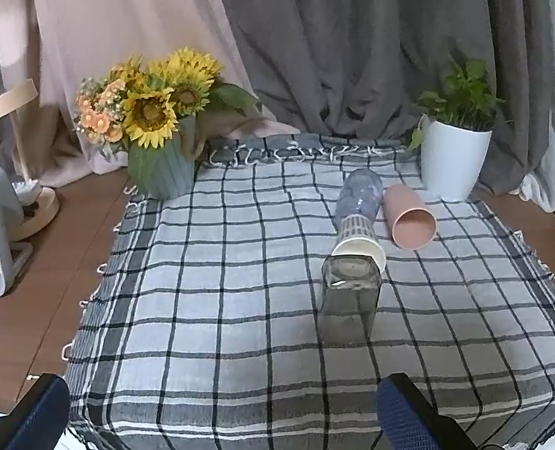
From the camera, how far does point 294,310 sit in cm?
46.8

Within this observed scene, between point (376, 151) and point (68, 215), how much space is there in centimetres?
67.8

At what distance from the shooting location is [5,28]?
0.568 m

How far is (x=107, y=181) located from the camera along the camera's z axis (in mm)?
792

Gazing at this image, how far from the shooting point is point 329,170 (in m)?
0.774

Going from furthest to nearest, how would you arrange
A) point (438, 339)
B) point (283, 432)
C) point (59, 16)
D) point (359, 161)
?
point (359, 161) → point (59, 16) → point (438, 339) → point (283, 432)

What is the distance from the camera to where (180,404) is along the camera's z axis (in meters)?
0.356

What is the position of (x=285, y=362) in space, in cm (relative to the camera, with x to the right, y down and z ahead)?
(1.2, 15.4, 40.4)

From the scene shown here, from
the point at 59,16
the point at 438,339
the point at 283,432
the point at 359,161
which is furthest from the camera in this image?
the point at 359,161

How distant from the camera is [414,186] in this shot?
732mm

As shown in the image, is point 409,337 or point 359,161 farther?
point 359,161

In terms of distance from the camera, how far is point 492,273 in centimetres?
51.8

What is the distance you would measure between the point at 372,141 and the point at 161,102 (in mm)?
484

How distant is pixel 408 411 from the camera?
0.088 meters

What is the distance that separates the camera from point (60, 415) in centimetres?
8.1

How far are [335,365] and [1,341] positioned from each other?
1.526ft

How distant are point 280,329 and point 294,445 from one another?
0.466 ft

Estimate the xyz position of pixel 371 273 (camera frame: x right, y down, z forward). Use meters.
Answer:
(0.102, 0.050, 0.394)

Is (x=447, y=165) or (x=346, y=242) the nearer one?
(x=346, y=242)

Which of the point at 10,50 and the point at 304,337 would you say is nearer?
the point at 304,337

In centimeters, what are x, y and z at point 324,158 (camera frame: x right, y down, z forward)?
(10.4, -14.6, 81.4)

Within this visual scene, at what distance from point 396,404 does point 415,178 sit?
0.728 meters

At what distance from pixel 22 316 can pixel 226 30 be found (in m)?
0.678
